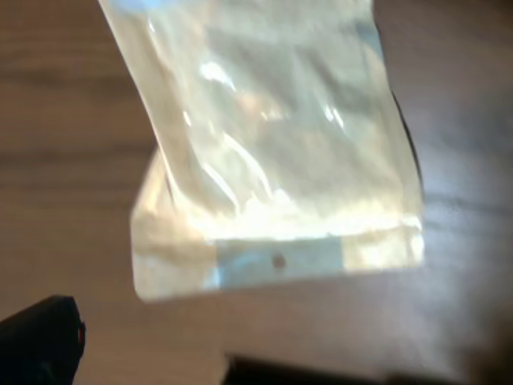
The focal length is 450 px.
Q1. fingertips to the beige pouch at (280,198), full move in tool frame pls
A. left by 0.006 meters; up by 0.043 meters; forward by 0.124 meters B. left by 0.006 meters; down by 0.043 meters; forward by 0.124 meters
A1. B

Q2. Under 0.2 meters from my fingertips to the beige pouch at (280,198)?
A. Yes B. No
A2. A

